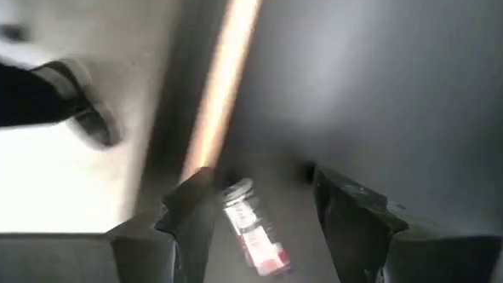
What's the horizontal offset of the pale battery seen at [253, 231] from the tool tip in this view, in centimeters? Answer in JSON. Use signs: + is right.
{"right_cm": -0.5}
